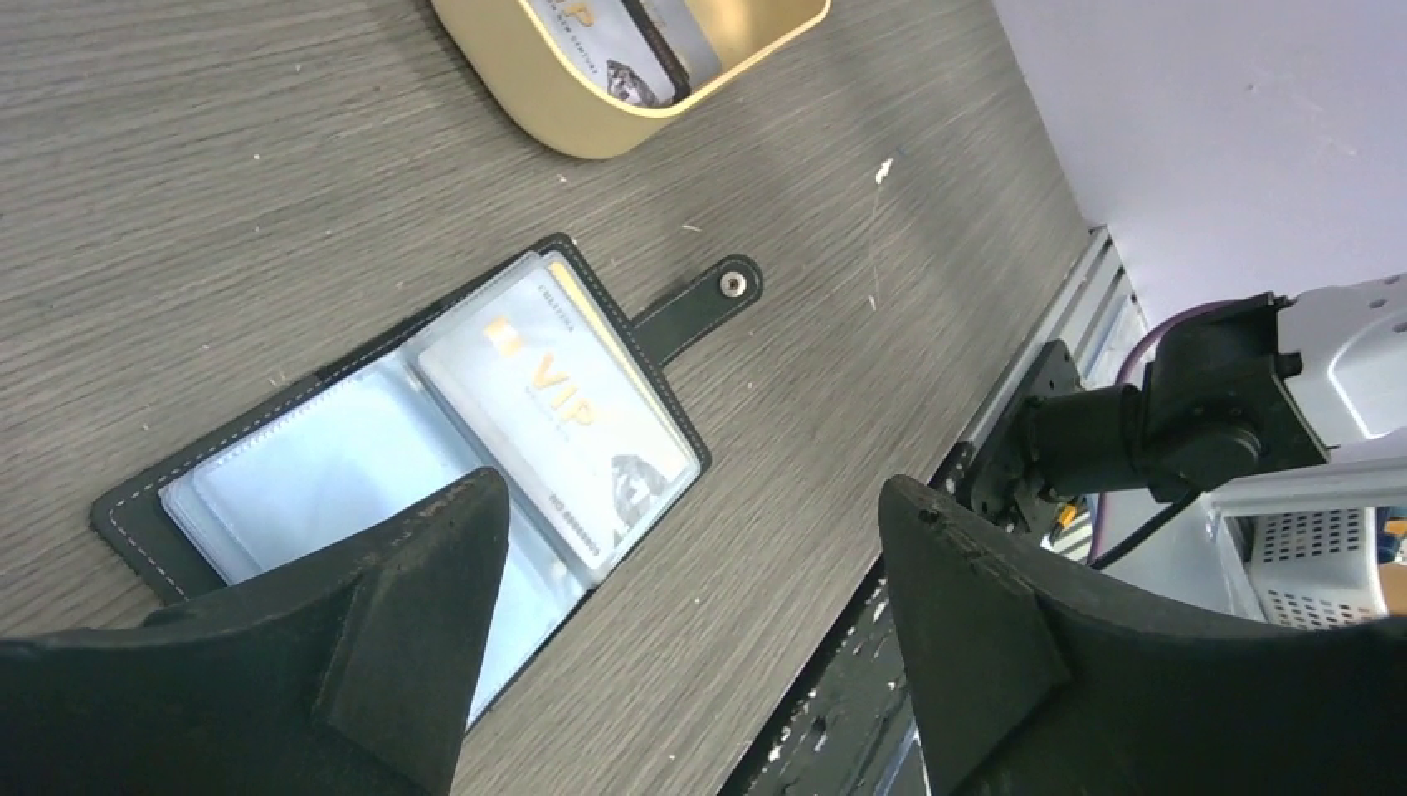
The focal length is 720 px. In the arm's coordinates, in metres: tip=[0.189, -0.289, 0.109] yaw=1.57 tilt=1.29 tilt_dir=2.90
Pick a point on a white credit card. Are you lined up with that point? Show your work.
White credit card: at (520, 357)
Where the gripper would land, going straight down: (491, 538)
Offset right in the picture: about -0.003 m
Offset up in the picture: about 0.054 m
Picture right, in the arm's axes = (cos(yaw), sin(yaw)) = (cos(1.57), sin(1.57)) = (0.001, 1.000)
Picture up, in the arm's axes = (-sin(yaw), cos(yaw)) = (-1.000, 0.001)
Move = offset right * picture right + offset up * picture up = -0.003 * (0.001, 1.000) + 0.054 * (-1.000, 0.001) = (-0.054, -0.003) m
New position = tip + move = (0.189, -0.289) + (-0.054, -0.003) = (0.135, -0.292) m
Length of the move = sqrt((-0.054)^2 + (-0.003)^2) = 0.054 m
Lined up (within 0.02 m)? 0.054 >= 0.02, so no
